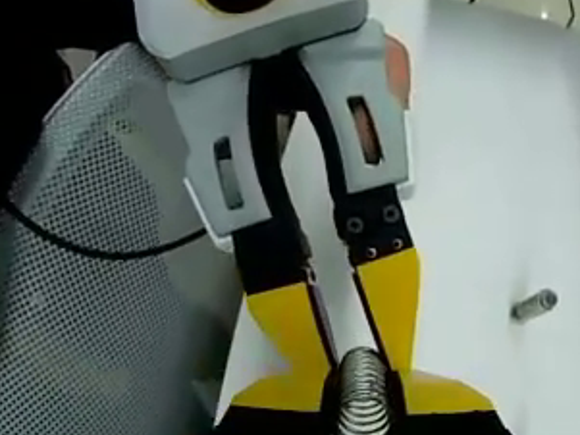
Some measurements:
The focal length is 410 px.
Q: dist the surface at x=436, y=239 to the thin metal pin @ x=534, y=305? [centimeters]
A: approx. 9.8cm
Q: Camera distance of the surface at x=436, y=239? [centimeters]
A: approx. 31.2cm
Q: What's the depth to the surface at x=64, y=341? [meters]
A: approx. 0.217m
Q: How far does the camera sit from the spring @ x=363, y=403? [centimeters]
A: approx. 10.7cm
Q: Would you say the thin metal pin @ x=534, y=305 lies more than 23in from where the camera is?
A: no
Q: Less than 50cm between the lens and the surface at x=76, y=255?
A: yes
